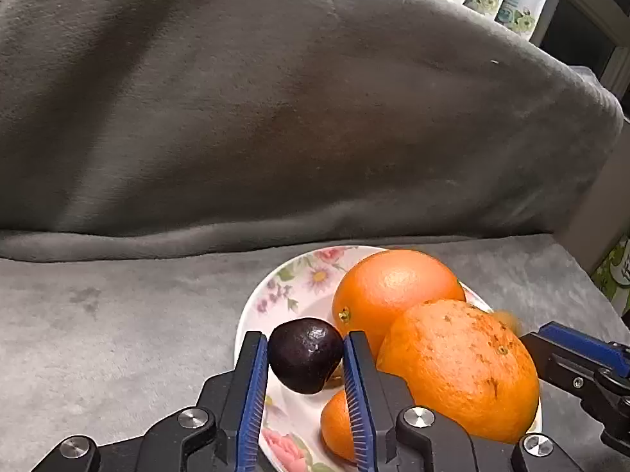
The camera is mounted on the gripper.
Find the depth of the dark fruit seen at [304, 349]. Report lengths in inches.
4
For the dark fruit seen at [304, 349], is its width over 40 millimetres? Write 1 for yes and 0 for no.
0
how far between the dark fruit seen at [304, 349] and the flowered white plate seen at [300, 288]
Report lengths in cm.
11
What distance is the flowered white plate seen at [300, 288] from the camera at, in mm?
225
